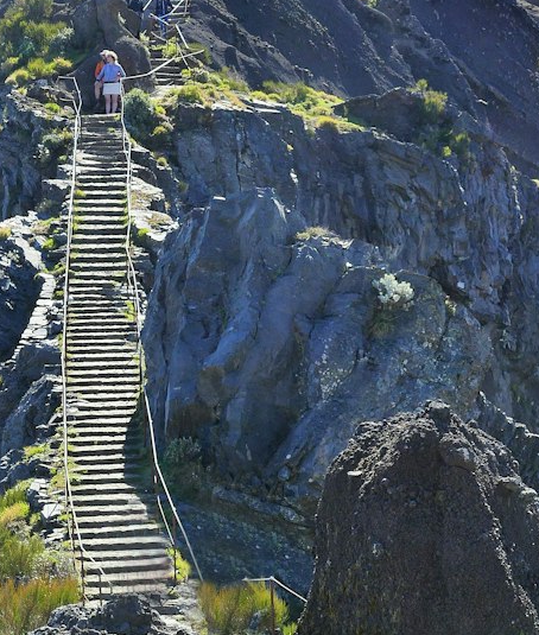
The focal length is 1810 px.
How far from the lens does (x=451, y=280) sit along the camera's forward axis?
37.4m

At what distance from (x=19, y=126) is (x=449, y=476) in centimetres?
2063

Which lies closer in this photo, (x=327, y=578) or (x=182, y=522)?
(x=327, y=578)

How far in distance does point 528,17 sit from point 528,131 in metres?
15.6

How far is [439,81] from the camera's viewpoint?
56.4m

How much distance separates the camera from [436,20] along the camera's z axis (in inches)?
2575

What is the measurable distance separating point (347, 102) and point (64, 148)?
11.6 m

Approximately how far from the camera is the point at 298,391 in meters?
22.1

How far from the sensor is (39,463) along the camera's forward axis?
21.3m

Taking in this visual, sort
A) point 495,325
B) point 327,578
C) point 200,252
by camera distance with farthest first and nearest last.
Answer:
point 495,325, point 200,252, point 327,578

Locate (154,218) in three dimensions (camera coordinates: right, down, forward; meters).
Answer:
(-1.81, -1.56, 28.43)

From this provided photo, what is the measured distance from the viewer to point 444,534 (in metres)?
13.5

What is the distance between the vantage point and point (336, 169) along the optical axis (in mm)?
35598

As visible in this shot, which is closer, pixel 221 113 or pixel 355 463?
pixel 355 463

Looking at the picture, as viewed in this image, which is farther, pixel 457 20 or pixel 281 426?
pixel 457 20

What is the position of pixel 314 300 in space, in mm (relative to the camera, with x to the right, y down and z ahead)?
(564, -213, 23005)

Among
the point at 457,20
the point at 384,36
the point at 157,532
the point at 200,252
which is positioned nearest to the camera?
the point at 157,532

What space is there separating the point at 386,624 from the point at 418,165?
2433 cm

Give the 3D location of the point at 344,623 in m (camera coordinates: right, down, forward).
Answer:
(0.59, 2.42, 14.37)

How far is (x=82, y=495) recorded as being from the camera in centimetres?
2062

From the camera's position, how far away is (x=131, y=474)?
21.3 meters

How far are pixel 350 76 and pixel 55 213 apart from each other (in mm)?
21301

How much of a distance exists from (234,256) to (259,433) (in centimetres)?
285
